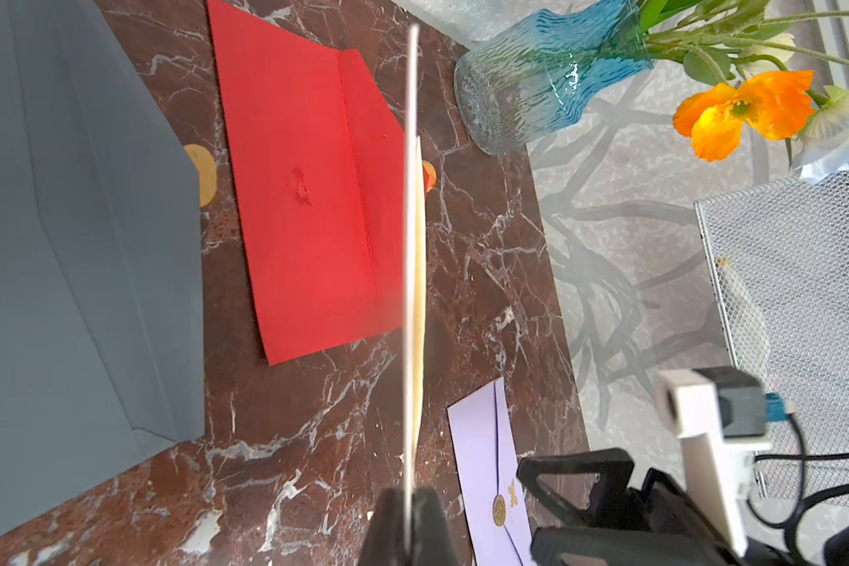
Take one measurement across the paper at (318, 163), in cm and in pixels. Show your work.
Real size ≈ 21.8 cm
Opposite edges: (299, 38), (347, 342)
Size in pixels = √((347 − 299)² + (342 − 38)²) = 308 px
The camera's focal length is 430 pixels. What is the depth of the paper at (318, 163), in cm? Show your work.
Depth = focal length × real size ÷ size in pixels = 430 × 21.8 ÷ 308 = 30.4 cm
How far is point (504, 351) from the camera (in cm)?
49.4
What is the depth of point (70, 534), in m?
0.175
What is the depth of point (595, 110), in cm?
68.9
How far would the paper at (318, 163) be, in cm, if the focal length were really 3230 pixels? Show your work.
Depth = focal length × real size ÷ size in pixels = 3230 × 21.8 ÷ 308 = 228.6 cm
